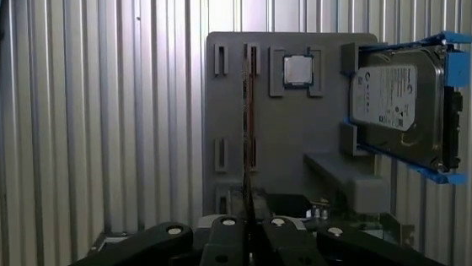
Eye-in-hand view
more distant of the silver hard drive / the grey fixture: the grey fixture
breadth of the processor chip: 3.3 cm
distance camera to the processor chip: 37.9 cm
